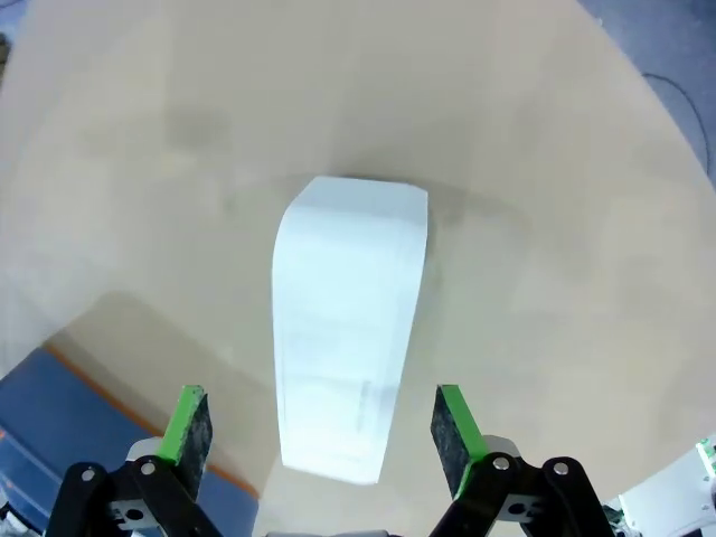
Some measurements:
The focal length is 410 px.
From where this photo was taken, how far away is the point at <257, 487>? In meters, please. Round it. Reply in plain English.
Along the camera's viewing axis, the point at <257, 487> is 0.33 meters out.
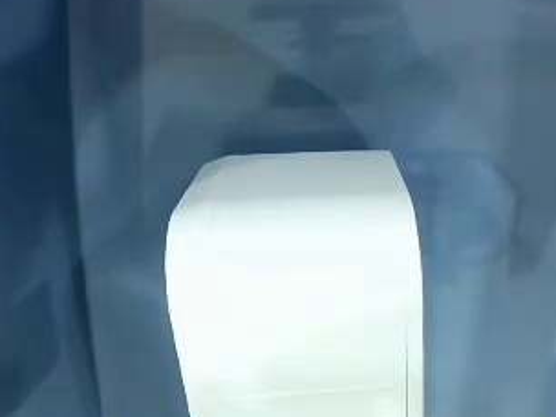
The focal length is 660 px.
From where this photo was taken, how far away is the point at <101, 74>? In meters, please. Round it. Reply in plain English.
Along the camera's viewing axis, the point at <101, 74> is 0.18 meters out.
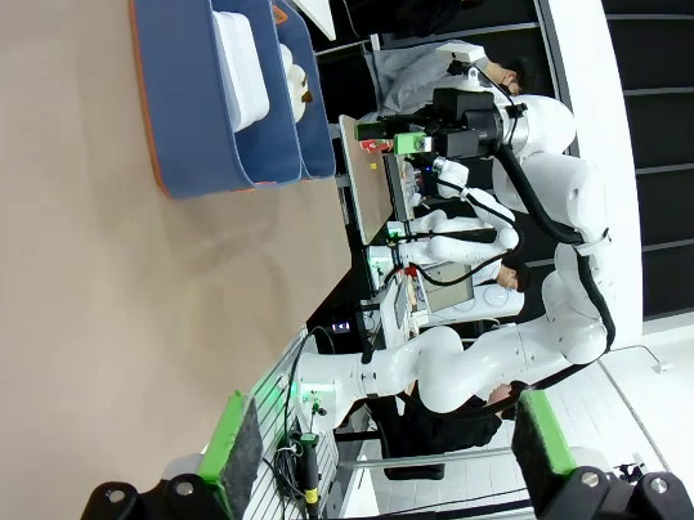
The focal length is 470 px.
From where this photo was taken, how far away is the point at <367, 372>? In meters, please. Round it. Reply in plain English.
Along the camera's viewing axis, the point at <367, 372> is 1.02 meters out.
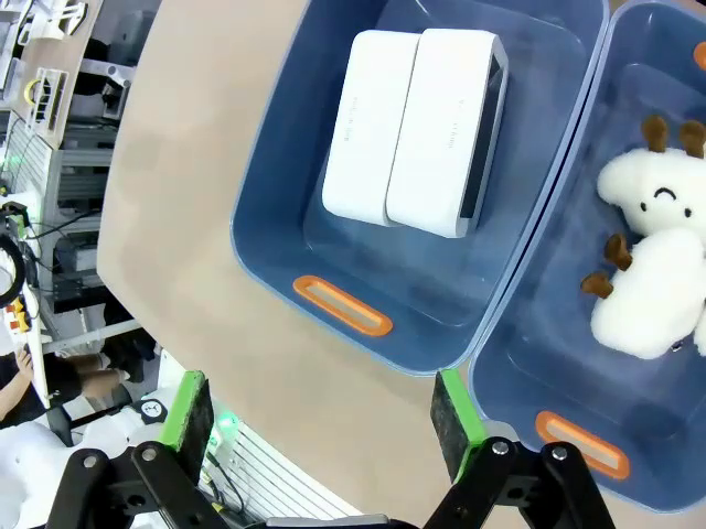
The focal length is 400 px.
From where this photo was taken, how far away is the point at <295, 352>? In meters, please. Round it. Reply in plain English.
Along the camera's viewing axis, the point at <295, 352> is 0.37 meters out.
